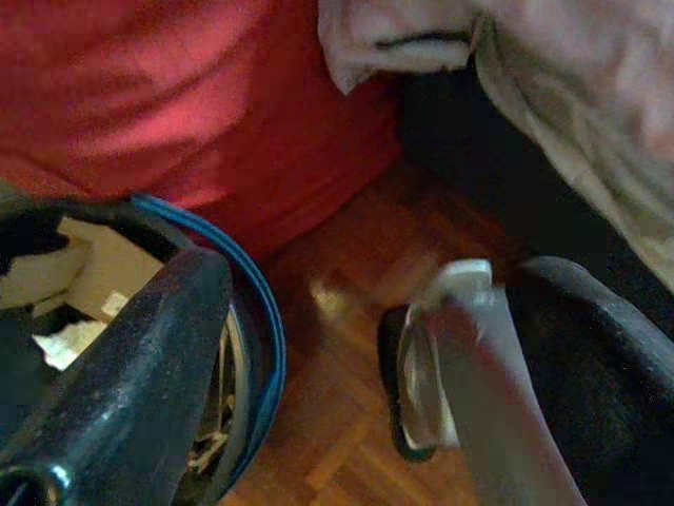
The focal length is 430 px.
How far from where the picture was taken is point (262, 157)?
400 millimetres

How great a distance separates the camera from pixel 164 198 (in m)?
0.35

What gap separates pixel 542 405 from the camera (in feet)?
0.27

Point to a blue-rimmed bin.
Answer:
[253,316]

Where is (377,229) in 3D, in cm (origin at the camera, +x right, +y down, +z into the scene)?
(6.0, -3.4, 62.1)

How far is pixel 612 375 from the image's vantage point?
0.216 feet

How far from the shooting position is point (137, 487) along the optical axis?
0.06 m

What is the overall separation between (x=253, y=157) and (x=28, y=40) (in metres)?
0.21

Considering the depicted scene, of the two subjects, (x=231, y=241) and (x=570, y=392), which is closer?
(x=570, y=392)

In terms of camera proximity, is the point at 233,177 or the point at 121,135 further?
the point at 233,177

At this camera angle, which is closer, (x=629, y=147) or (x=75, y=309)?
(x=629, y=147)

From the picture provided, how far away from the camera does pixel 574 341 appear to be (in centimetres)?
7.5

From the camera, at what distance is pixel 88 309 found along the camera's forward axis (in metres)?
0.46

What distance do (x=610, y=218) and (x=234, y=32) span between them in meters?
0.33

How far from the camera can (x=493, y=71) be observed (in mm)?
337

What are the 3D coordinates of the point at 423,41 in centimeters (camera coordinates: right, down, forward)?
(7.0, -16.8, 33.6)

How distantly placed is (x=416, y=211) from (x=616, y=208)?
30.2cm

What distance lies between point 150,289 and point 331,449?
1.850 ft
